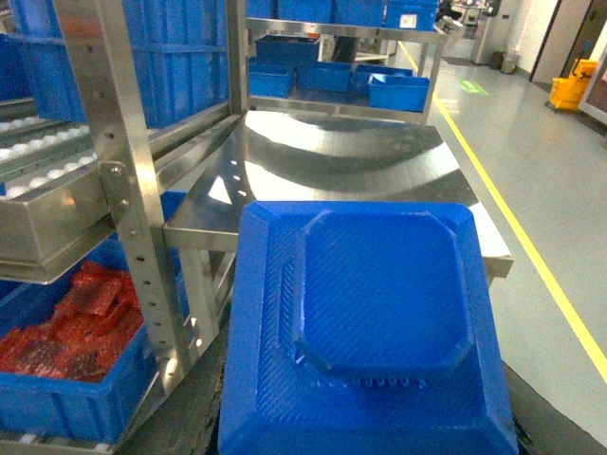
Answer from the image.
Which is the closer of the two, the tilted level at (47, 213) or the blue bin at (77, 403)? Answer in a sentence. The nearer one is the tilted level.
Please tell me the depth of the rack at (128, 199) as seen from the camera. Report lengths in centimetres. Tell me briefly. 52 centimeters.
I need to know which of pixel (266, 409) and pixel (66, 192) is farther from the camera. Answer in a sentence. Pixel (66, 192) sits farther back.
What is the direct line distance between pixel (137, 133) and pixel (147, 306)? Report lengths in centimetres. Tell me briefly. Approximately 30 centimeters.
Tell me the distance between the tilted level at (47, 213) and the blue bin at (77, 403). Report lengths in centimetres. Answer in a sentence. That's roughly 43 centimeters.
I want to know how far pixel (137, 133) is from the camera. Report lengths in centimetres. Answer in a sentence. I'd say 49 centimeters.
